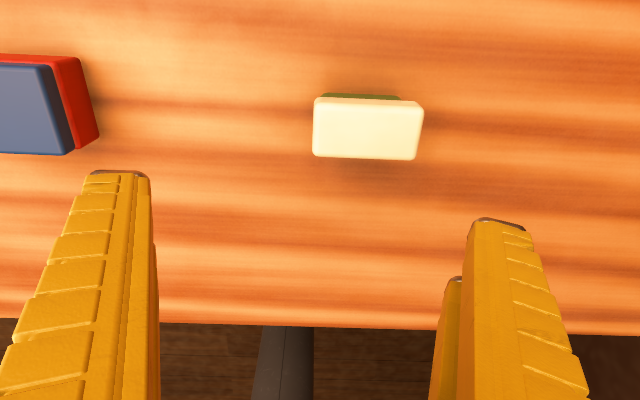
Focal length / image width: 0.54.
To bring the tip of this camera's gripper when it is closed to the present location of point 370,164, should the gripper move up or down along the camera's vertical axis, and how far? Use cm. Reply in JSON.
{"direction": "up", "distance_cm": 4.3}

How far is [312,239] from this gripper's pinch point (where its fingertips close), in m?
0.15

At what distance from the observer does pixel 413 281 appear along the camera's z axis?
31.5 centimetres

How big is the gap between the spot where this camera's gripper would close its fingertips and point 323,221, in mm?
139

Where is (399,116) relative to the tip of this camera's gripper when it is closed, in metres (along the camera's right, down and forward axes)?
(0.048, -0.062, 0.048)

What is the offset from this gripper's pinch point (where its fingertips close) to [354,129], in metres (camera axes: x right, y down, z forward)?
(0.023, -0.056, 0.051)

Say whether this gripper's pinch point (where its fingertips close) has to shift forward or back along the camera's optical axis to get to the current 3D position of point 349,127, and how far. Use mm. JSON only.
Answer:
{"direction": "forward", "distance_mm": 51}

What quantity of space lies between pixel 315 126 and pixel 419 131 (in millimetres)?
59

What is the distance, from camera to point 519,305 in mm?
94

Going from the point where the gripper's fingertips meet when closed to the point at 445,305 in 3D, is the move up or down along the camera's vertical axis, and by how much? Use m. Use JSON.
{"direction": "down", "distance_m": 0.025}

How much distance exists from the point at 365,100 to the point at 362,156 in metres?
0.03

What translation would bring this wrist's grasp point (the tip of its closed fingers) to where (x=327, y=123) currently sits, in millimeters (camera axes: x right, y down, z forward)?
(8, -59, 50)

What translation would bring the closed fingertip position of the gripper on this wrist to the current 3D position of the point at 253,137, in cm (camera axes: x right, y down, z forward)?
(-4.3, -6.1, 10.5)

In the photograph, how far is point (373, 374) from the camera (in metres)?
1.70

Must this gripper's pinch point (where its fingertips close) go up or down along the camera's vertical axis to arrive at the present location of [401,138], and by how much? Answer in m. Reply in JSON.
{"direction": "up", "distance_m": 0.051}

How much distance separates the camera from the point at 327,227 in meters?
0.29

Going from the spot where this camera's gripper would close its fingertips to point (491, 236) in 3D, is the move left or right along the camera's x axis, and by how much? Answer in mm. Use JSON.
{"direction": "right", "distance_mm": 65}

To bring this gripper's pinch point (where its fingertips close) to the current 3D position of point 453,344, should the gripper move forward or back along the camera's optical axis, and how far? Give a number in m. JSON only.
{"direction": "back", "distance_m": 0.027}

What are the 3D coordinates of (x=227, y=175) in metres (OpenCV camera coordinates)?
(-0.069, -0.018, 0.265)

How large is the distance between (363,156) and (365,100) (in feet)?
0.10
